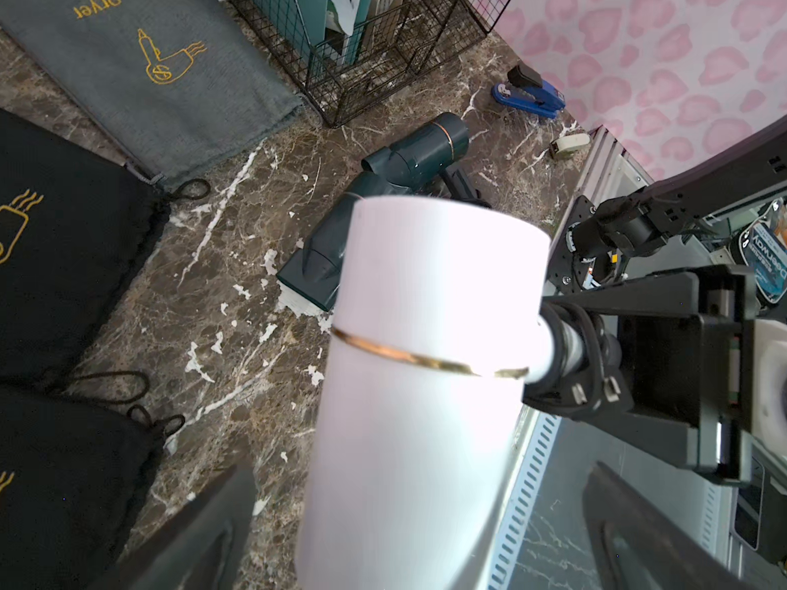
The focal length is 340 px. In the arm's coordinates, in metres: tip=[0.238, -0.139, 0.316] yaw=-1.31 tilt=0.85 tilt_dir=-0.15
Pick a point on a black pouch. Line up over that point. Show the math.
Black pouch: pixel (51, 462)
Where the gripper would land: (415, 477)
Offset right in the picture ~ -0.192 m
Offset up in the picture ~ -0.029 m (measured parallel to the ground, though from here the point appears above the landing spot)
Picture right, in the arm's axes = (cos(yaw), sin(yaw)) = (cos(-1.31), sin(-1.31)) = (0.258, -0.966)
Picture up, in the arm's axes = (-sin(yaw), cos(yaw)) = (0.966, 0.258)
Move = offset right * picture right + offset up * picture up = -0.192 * (0.258, -0.966) + (-0.029) * (0.966, 0.258) = (-0.078, 0.178) m
Goal = tip + move = (0.238, -0.139) + (-0.078, 0.178) = (0.160, 0.039) m
Distance to move = sqrt((-0.078)**2 + 0.178**2) = 0.194 m
Lined up before moving (within 0.02 m)? 0.194 >= 0.02, so no
